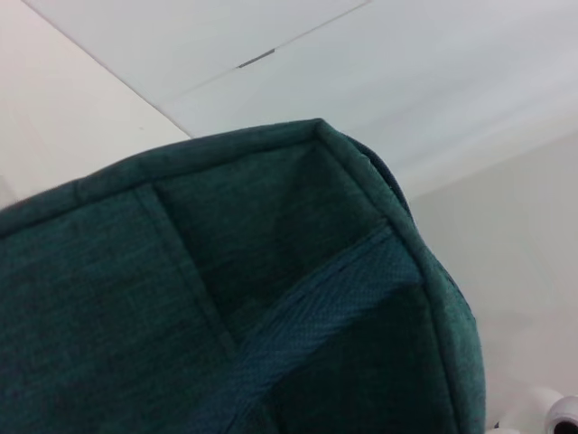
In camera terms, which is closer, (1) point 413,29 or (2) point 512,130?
(1) point 413,29

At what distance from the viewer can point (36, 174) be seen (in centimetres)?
32.8

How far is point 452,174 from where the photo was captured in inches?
56.68

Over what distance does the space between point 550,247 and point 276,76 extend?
3.823 ft

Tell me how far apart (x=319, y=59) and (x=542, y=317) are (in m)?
1.18

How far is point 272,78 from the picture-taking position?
2.016 ft

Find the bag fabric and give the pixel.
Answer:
(226, 298)

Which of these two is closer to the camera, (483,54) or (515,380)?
(483,54)

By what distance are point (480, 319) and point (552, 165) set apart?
46.1 cm

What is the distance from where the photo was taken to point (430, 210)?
5.120ft

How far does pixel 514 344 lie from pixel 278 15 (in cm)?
128.2

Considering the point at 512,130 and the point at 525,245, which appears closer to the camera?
the point at 512,130

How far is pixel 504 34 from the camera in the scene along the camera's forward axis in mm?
732

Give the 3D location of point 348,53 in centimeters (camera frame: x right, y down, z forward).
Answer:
(7.4, -18.7, 62.5)

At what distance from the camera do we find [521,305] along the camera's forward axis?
1.50 meters

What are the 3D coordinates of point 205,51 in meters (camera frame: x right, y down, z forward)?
(-0.073, -0.159, 0.523)

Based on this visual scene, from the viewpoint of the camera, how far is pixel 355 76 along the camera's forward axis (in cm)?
68.4

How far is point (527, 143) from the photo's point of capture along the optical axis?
1.41 metres
